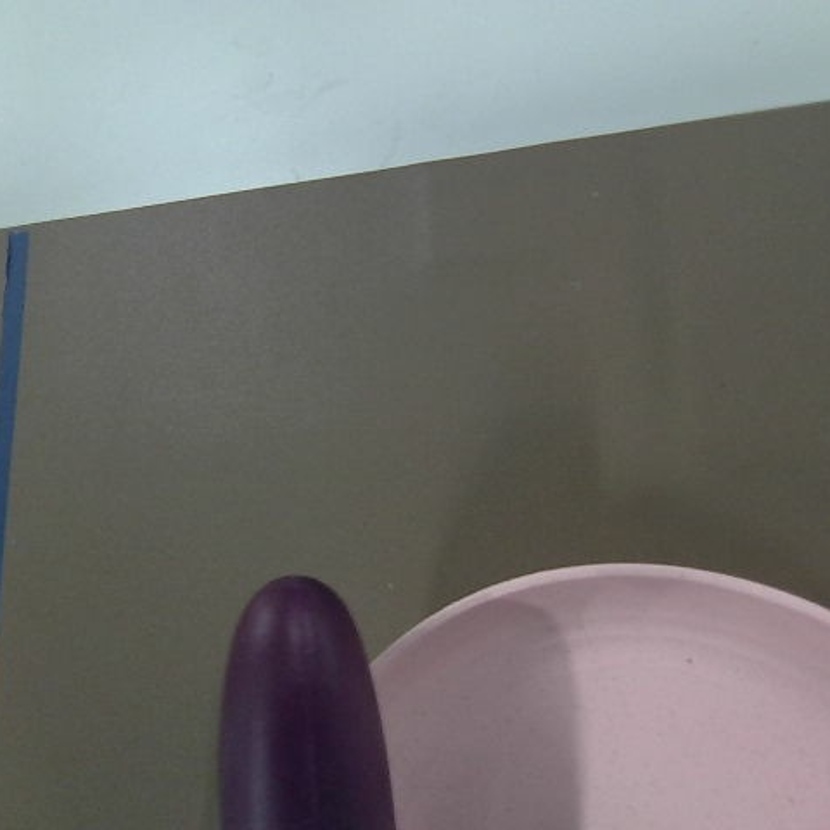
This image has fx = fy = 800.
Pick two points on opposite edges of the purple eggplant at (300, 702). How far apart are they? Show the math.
Real size ~ 3.7 cm
Edges: (223, 702), (376, 702)
Size in the image = 376 - 223 = 153 px
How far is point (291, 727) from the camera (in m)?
0.18
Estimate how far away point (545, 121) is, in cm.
35.8
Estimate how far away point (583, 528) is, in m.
0.23
